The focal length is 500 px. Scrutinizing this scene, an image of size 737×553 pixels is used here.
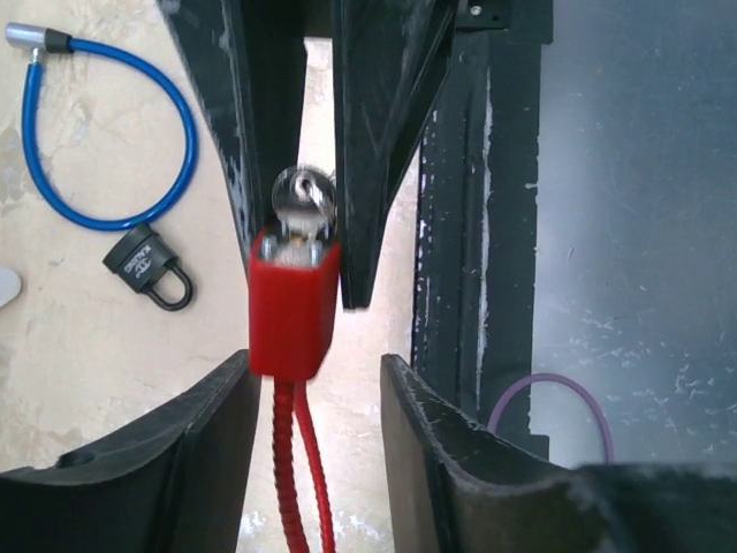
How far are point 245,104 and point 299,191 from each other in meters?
0.02

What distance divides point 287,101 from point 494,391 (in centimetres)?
39.8

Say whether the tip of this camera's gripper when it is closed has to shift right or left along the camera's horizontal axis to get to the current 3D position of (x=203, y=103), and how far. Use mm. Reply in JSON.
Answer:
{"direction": "left", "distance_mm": 20}

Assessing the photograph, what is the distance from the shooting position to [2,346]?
0.48m

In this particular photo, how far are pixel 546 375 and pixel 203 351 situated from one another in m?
0.32

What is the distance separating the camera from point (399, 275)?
0.49 m

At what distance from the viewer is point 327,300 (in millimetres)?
112

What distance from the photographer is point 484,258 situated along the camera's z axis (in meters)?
0.48

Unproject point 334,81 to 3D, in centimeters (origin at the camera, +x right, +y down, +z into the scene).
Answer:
(-0.7, -3.8, 9.7)

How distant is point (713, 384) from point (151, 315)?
538 millimetres

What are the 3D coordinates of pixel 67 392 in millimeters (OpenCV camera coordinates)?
(-303, 116, 478)

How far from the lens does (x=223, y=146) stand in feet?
0.35

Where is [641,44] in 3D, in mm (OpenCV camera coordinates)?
(268, -228, 497)

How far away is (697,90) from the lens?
0.49m

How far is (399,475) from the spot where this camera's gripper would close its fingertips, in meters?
0.05

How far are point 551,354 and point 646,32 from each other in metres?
0.33

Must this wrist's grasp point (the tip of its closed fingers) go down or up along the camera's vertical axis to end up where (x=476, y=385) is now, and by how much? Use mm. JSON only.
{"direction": "down", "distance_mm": 77}

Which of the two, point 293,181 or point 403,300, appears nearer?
point 293,181

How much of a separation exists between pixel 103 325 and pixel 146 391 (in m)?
0.08

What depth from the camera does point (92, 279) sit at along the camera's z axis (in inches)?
19.25

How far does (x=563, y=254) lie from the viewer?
47.8 centimetres

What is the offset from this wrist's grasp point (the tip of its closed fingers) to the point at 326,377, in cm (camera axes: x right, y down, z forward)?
(-2.6, 7.2, 33.0)

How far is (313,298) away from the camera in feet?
0.35

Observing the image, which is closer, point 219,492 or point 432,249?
point 219,492

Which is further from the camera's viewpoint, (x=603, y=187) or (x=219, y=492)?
(x=603, y=187)
